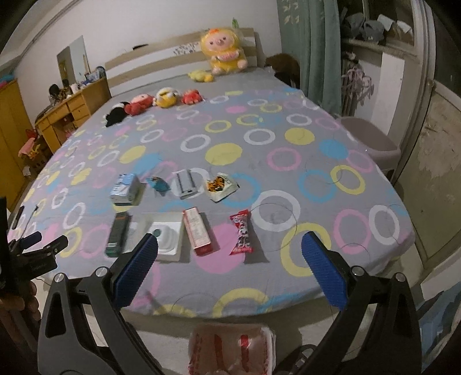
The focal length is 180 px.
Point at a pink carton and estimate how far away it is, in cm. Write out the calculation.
Position in the image: (198, 232)
Edge pixels: (188, 235), (206, 228)
Apparent size = sqrt((206 - 188)^2 + (235 - 228)^2) = 19 px
True size: about 3.6 cm
Distance = focal length * true size / apparent size = 180 * 3.6 / 19 = 34.1 cm
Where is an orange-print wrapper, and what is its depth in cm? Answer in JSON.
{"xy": [219, 186], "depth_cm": 41.8}
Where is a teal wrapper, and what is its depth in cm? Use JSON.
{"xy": [158, 184], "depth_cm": 42.2}
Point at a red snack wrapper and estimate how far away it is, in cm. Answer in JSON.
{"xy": [242, 233], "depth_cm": 29.4}
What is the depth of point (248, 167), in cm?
46.7
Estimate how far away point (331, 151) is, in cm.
47.9
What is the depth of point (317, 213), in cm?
34.2
